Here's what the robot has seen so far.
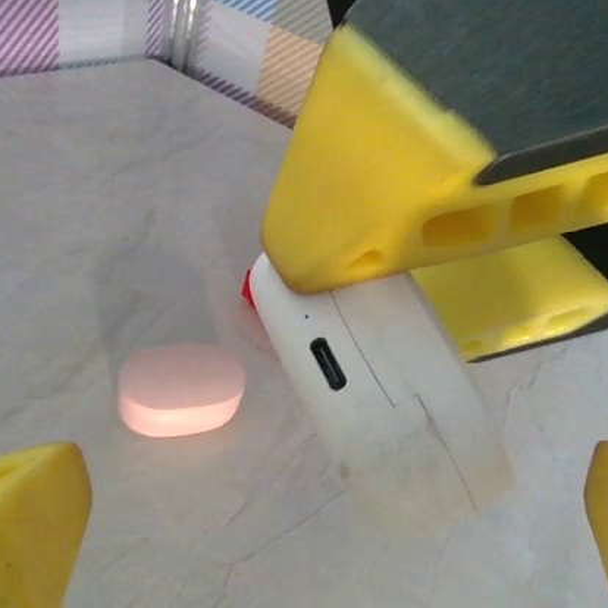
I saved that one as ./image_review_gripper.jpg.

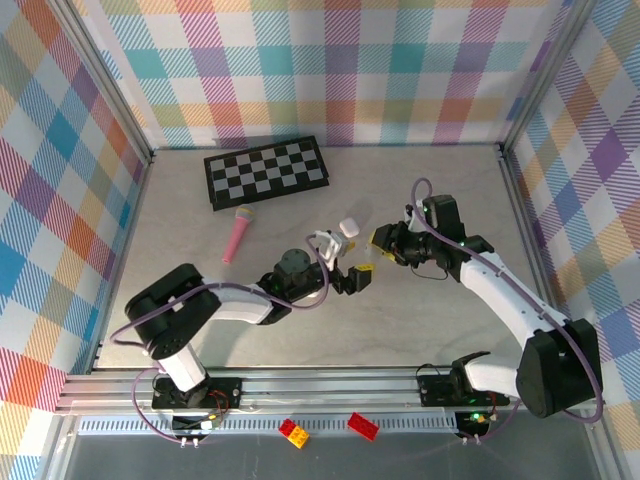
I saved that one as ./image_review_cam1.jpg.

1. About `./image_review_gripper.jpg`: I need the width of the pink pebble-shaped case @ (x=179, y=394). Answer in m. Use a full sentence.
The real-world width of the pink pebble-shaped case @ (x=179, y=394) is close to 0.057 m.
